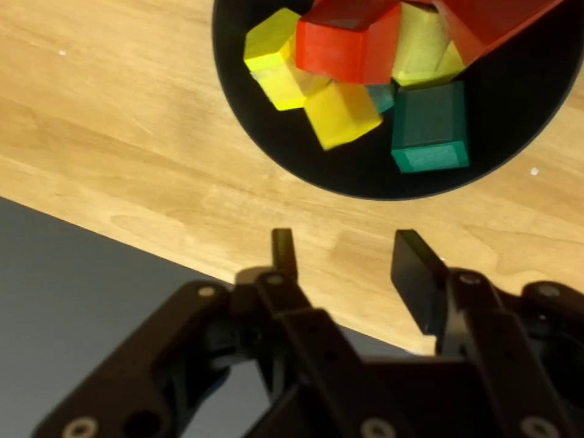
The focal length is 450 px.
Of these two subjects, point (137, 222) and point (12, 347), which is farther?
point (12, 347)

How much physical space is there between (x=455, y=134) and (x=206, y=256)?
0.304 meters

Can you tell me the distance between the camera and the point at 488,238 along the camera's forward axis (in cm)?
36.0

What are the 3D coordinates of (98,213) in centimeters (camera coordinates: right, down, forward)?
(-20.6, -0.6, 46.7)

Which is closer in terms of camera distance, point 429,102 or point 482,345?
point 482,345

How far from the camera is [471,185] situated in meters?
0.330

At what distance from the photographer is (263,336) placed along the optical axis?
117mm

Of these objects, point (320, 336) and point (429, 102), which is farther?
point (429, 102)

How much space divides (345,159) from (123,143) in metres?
0.218

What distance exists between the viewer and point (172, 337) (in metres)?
0.097

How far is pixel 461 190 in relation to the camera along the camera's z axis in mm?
336

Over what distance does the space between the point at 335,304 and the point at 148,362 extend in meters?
0.395

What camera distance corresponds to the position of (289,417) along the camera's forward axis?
0.080m

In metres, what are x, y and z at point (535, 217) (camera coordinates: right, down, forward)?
(0.177, -0.001, 0.336)

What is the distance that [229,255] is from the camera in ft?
1.510

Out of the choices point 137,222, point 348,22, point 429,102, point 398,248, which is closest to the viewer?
point 398,248

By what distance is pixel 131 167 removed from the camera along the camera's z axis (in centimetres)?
40.5

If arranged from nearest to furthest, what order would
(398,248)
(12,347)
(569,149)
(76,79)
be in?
1. (398,248)
2. (569,149)
3. (76,79)
4. (12,347)

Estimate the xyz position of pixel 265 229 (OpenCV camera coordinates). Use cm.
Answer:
(-2.5, 0.9, 41.9)

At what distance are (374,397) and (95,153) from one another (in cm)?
39.5

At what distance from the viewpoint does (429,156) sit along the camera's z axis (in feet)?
0.815

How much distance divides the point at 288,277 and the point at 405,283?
5.2 centimetres

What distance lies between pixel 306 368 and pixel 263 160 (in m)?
0.290
